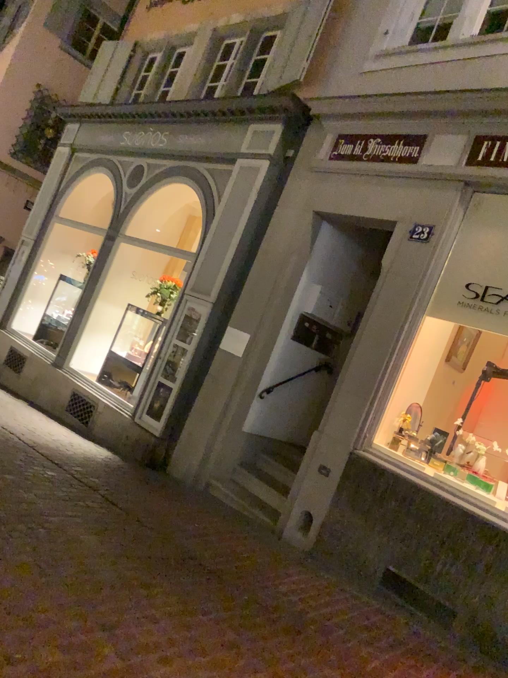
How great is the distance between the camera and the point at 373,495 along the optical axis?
175 inches

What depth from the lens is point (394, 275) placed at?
494cm

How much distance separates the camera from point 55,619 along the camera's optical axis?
96.3 inches

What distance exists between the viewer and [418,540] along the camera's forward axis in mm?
4133

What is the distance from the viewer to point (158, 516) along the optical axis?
4.51 meters

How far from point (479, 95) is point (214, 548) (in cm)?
416

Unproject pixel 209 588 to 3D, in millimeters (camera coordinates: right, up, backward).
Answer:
(-269, -1558, -3412)

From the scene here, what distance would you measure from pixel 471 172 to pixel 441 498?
8.61 ft

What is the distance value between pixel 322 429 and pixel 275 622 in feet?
6.33

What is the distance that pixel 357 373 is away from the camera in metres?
4.89

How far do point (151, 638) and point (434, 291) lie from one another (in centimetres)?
344

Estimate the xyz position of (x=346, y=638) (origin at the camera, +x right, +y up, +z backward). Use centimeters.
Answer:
(56, -182, -334)

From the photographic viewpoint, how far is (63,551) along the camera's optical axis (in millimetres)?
3189

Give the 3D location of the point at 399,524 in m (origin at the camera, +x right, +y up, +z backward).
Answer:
(1.11, -1.46, -4.25)

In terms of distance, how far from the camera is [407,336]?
4.77m

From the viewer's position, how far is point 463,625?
375 centimetres

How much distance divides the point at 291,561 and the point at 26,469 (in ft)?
7.32
